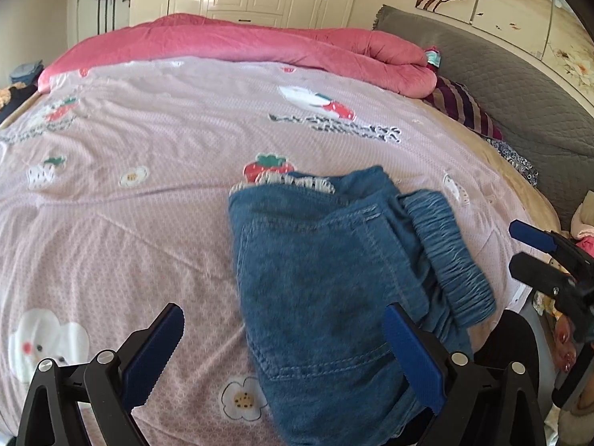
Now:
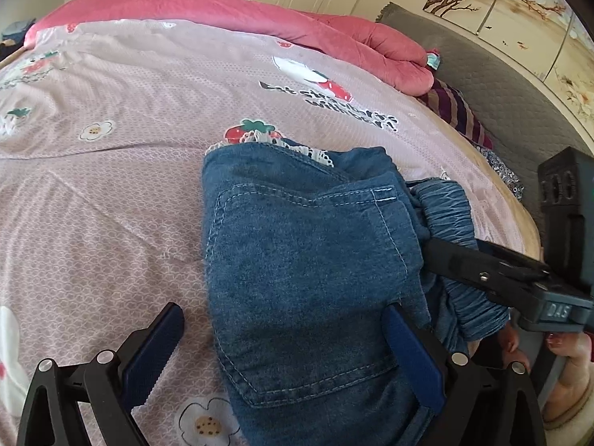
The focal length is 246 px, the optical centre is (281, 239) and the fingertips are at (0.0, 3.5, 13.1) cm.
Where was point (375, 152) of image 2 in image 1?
[372, 172]
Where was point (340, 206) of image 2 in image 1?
[334, 229]
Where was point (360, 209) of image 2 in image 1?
[351, 229]
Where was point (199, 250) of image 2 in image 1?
[232, 269]
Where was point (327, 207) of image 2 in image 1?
[323, 231]
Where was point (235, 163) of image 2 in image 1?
[253, 202]
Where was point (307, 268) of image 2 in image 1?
[305, 276]
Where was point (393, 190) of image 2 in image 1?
[376, 208]
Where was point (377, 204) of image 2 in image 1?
[364, 223]
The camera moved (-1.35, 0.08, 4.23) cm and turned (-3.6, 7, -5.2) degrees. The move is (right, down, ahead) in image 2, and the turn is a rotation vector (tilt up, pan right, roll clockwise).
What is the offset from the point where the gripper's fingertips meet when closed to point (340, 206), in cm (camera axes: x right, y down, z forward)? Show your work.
In image 1: (334, 229)
Lens distortion: small
Without the rotation = (334, 229) rotated by (3.6, -7, 5.2) degrees = (305, 217)
Disparity in x = 305 − 340 = -35 px
Pixels from centre = 305 − 281 = 24 px
Depth = (focal length × move right − pixels from centre × move ahead) / disparity = (246 × (-1.35) − 24 × 4.23) / (-35) = (-332.1 − 101.52) / (-35) = -433.62 / (-35) = 12.4 cm
Right of the camera = (x − centre x) × depth / focal length = (340 − 281) × 12.4 / 246 = 3.0 cm
Down from the camera = (y − centre y) × depth / focal length = (206 − 239) × 12.4 / 246 = -1.7 cm
From the fingertips = (right, down, depth) − fingertips = (3.0, -1.7, 12.4) − (0.0, 3.5, 13.1) = (3.0, -5.2, -0.7) cm
Between the fingers? no
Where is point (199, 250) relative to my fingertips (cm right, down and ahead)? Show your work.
In image 1: (232, 269)
Lens distortion: small
Without the rotation = (232, 269) rotated by (3.6, -7, 5.2) degrees = (198, 248)
Disparity in y = 248 − 250 = -2 px, too small to triangulate
Estimated depth ≈ 13.3 cm
Right of the camera ≈ -4.6 cm
Down from the camera ≈ 0.6 cm
From the fingertips = (right, down, depth) − fingertips = (-4.6, 0.6, 13.3) − (0.0, 3.5, 13.1) = (-4.6, -2.9, 0.2) cm
Between the fingers? no
